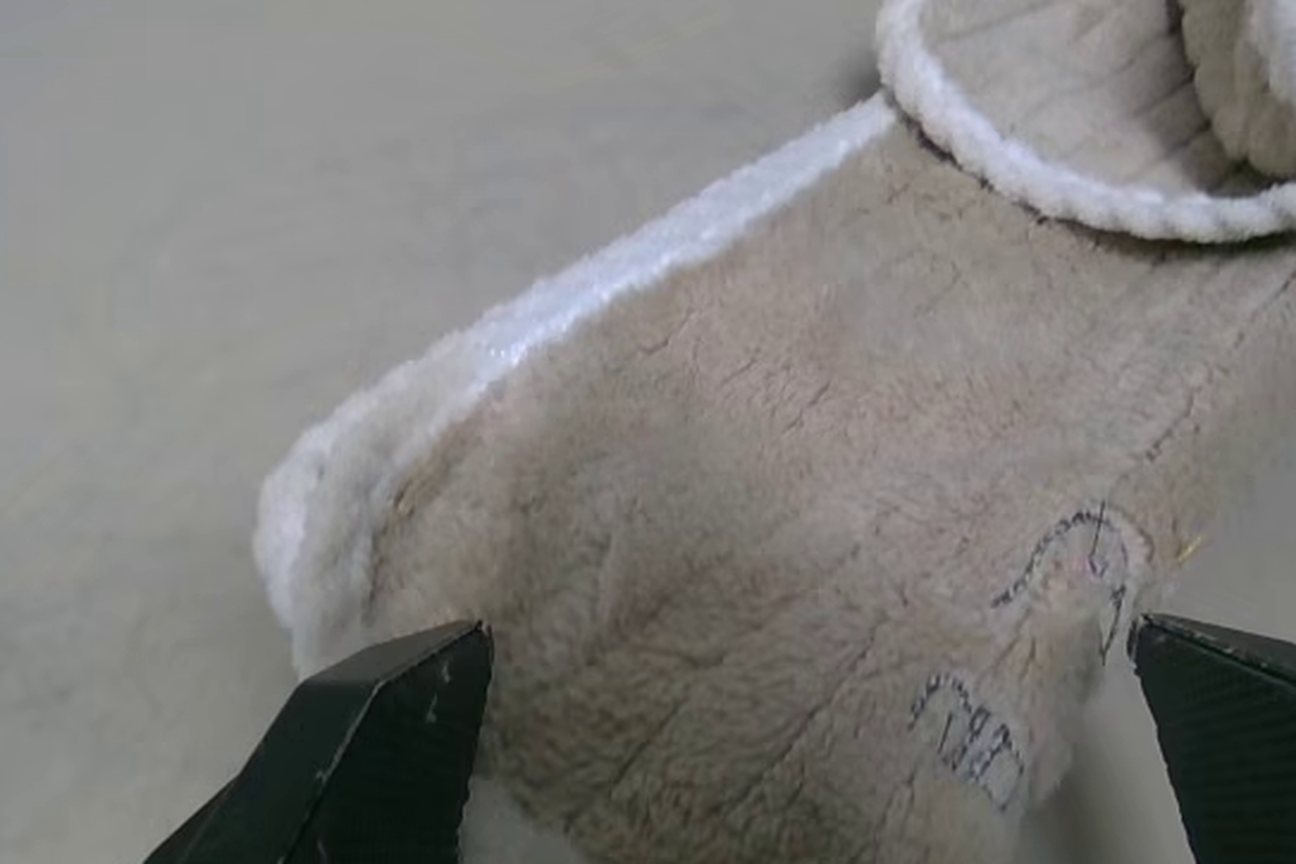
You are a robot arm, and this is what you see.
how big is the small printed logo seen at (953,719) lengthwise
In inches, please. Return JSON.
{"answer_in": 0.6}

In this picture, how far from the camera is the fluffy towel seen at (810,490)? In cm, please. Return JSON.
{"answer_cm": 12.3}

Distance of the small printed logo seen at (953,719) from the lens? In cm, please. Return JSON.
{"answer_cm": 10.0}

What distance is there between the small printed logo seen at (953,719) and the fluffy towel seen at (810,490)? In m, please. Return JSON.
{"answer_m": 0.037}

